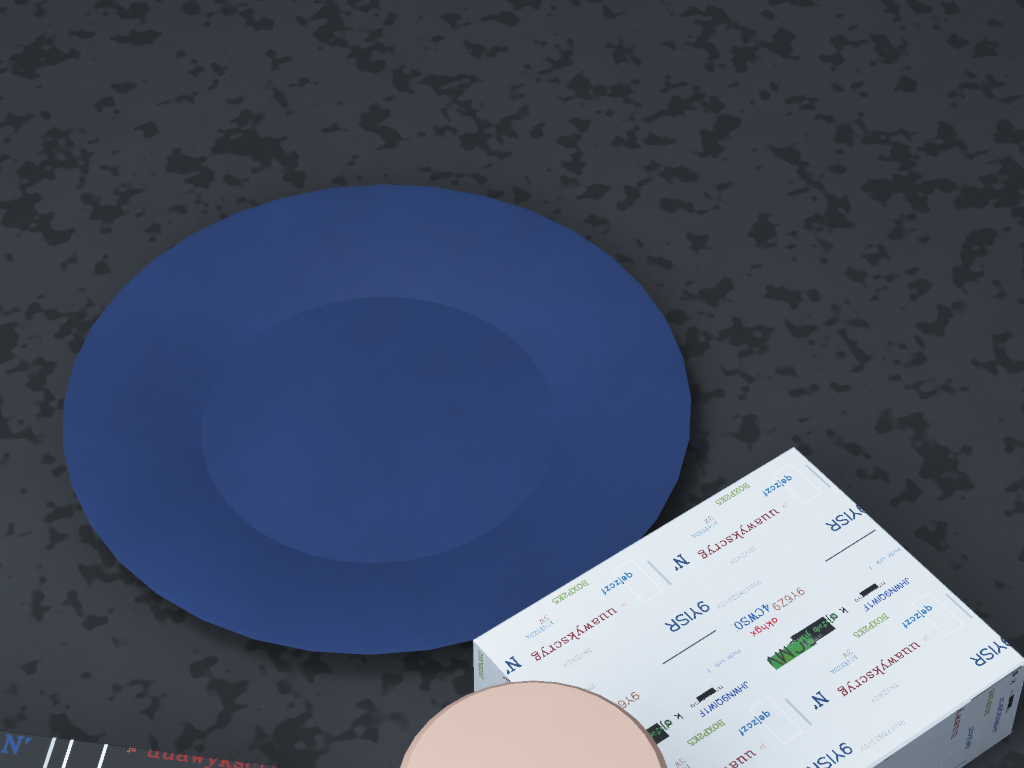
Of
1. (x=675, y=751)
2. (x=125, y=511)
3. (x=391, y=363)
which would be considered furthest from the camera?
(x=391, y=363)

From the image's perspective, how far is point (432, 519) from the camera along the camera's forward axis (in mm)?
831

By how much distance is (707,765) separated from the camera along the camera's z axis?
728 millimetres

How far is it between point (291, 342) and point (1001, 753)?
0.274m

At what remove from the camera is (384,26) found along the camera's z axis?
999 mm

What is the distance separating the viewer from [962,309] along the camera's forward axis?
898 mm

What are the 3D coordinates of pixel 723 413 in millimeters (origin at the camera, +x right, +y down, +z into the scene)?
(70, 10, 866)

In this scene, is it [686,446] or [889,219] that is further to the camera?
[889,219]

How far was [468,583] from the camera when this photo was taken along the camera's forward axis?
805mm

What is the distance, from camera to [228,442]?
0.853m

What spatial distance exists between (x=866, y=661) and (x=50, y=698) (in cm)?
24.5

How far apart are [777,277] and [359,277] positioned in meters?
0.145

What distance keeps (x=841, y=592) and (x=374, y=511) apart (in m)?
0.156

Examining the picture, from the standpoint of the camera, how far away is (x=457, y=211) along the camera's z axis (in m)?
0.910

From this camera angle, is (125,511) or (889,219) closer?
(125,511)

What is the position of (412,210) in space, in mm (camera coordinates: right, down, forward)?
(-35, -61, 911)

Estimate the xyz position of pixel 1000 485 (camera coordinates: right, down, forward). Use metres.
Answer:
(0.158, 0.033, 0.845)

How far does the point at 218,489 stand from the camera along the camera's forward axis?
2.753 feet

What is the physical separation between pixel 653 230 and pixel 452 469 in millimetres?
134

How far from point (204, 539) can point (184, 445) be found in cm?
4.4

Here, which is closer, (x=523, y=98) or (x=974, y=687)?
(x=974, y=687)

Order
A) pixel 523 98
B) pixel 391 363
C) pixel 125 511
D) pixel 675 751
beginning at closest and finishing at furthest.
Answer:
pixel 675 751 → pixel 125 511 → pixel 391 363 → pixel 523 98

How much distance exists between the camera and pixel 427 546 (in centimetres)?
82.3
